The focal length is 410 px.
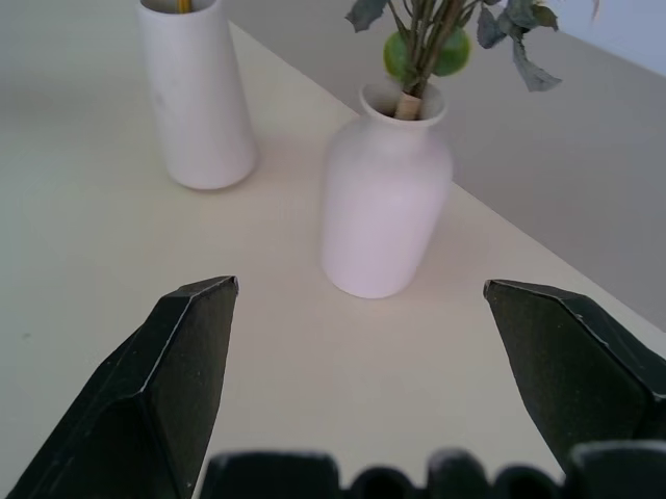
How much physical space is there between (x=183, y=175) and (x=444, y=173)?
215 mm

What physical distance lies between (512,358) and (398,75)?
0.565 ft

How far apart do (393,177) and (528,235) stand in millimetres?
206

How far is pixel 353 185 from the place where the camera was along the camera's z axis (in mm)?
239

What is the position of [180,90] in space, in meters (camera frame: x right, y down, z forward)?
(-0.103, -0.110, 0.285)

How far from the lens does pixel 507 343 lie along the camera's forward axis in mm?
93

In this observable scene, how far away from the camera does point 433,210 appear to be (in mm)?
243

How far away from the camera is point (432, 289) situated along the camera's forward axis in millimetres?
318

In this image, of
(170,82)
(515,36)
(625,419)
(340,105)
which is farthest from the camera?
(340,105)

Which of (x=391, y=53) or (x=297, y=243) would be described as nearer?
(x=391, y=53)

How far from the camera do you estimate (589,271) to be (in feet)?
1.146

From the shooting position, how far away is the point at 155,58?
0.898 feet

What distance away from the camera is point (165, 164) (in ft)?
1.143

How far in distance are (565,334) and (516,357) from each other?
0.061 ft

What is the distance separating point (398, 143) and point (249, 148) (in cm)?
16.9

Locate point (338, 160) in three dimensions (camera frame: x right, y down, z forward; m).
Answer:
(0.006, -0.052, 0.244)

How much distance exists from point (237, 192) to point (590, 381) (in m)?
0.326

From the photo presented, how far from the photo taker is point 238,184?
36.8 centimetres

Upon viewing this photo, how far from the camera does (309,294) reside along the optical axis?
1.003 ft

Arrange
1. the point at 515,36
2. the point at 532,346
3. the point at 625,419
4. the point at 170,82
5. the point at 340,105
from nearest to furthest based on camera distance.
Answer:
the point at 625,419 < the point at 532,346 < the point at 515,36 < the point at 170,82 < the point at 340,105

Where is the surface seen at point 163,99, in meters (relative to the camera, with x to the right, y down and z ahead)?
(-0.117, -0.107, 0.293)

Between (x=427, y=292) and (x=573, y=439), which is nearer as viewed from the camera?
(x=573, y=439)

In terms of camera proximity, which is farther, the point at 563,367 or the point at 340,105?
the point at 340,105
